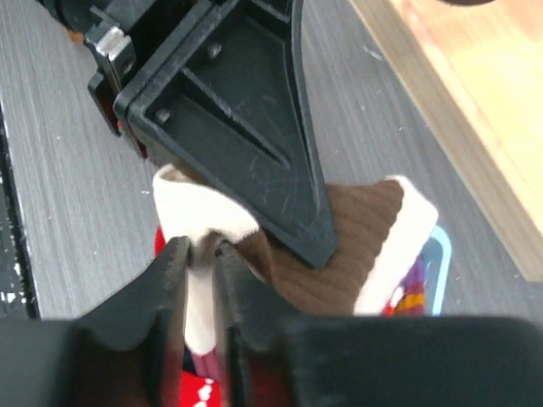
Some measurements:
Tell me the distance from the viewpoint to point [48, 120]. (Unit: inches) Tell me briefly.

15.7 in, roughly.

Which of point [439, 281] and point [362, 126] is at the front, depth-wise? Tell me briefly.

Point [439, 281].

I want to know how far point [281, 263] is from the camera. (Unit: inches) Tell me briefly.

Looks like 6.2 in.

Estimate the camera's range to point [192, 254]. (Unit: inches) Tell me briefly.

About 5.9 in from the camera.

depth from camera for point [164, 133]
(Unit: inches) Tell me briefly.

Close to 5.4 in.

